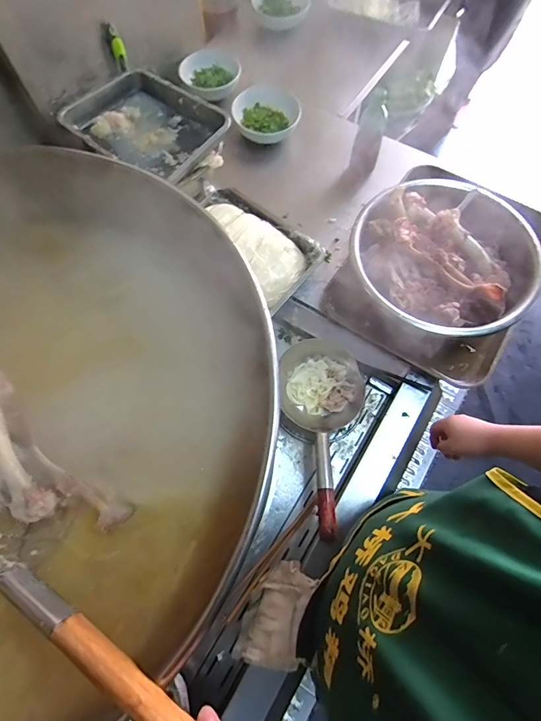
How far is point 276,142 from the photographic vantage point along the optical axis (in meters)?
1.068

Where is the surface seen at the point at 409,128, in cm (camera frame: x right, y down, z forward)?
(75.8, -126.5, 209.3)

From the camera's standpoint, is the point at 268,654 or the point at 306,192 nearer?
the point at 268,654

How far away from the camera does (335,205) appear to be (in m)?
1.160

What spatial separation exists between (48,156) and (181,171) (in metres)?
0.269

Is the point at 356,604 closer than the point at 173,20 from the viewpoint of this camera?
Yes

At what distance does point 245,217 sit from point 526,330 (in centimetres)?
183.1

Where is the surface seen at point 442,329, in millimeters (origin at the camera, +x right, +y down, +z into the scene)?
(337, -60, 753)

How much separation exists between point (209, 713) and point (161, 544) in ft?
0.882

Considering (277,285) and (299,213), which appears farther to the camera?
(299,213)

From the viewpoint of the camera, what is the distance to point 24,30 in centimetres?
77.5

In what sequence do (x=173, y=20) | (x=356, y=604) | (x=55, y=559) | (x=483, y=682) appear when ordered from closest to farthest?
1. (x=483, y=682)
2. (x=356, y=604)
3. (x=55, y=559)
4. (x=173, y=20)

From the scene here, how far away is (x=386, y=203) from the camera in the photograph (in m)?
0.854

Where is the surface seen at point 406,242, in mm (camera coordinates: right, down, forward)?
(283, -247, 802)

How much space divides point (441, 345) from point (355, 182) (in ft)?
1.923

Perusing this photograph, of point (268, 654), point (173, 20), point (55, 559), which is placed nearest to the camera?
point (55, 559)

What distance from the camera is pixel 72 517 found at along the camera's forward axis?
23.92 inches

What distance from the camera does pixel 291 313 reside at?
0.922m

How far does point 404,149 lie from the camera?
1.134 m

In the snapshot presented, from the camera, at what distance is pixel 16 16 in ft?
2.466

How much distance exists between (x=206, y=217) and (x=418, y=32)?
1210mm

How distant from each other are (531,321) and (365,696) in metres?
2.212

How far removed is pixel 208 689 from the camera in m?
0.733
